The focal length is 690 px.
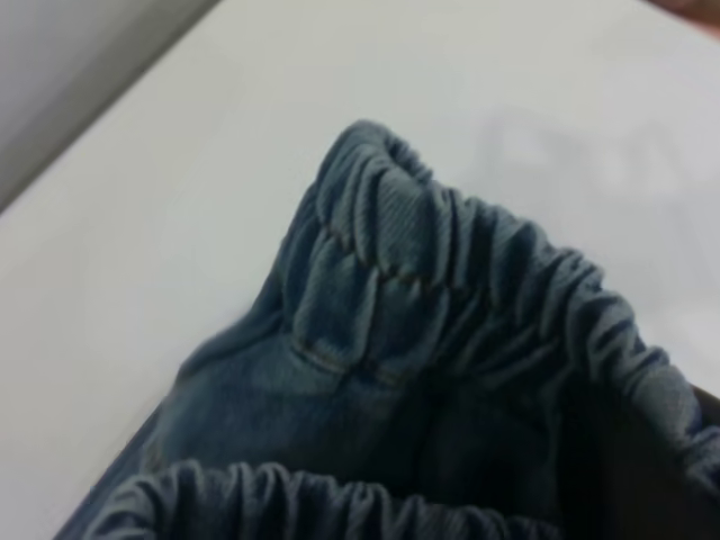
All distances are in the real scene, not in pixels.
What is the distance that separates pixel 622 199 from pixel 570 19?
0.15 m

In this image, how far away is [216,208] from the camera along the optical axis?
36.7 centimetres

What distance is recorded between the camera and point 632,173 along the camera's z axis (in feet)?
1.34

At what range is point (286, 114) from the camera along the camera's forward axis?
406 mm

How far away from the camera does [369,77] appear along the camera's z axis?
42.8 centimetres

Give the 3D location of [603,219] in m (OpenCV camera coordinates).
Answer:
(0.132, -0.033, 0.388)

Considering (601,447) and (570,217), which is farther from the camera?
(570,217)

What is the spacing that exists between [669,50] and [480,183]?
0.18 meters

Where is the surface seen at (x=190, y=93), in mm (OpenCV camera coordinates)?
(-104, -108, 407)

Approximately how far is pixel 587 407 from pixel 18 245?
1.037 ft

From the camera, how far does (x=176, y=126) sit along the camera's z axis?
1.291ft

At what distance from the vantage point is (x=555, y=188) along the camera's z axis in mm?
397

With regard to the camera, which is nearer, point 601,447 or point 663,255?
point 601,447

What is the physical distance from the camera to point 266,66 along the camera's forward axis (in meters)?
0.42

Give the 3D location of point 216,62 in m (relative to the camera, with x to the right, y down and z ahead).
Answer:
(-0.092, -0.131, 0.422)

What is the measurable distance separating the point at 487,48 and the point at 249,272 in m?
0.23

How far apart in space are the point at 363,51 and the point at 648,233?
0.673 ft

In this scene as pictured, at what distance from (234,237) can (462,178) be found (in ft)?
0.44

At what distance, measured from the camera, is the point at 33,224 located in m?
0.35

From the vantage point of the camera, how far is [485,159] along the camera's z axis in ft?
1.32

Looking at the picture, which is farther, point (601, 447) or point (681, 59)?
point (681, 59)
